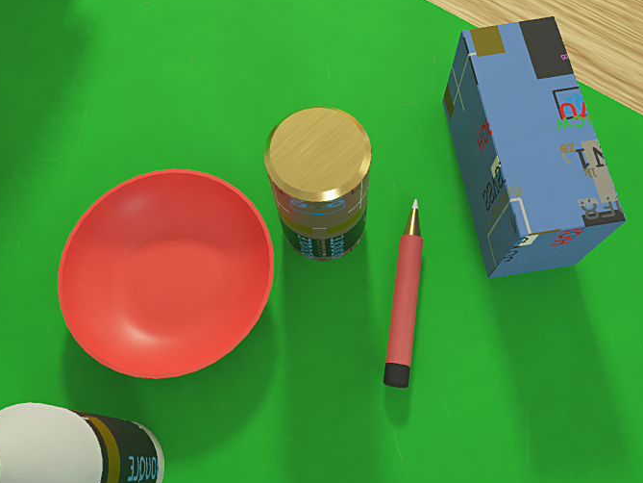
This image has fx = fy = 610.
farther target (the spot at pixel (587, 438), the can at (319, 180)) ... The spot at pixel (587, 438)
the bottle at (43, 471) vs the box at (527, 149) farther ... The box
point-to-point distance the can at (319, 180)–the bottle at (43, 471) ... 8.2 inches
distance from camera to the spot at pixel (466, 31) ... 17.0 inches
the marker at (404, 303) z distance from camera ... 17.3 inches
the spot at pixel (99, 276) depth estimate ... 18.1 inches
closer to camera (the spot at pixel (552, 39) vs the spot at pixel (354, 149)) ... The spot at pixel (354, 149)
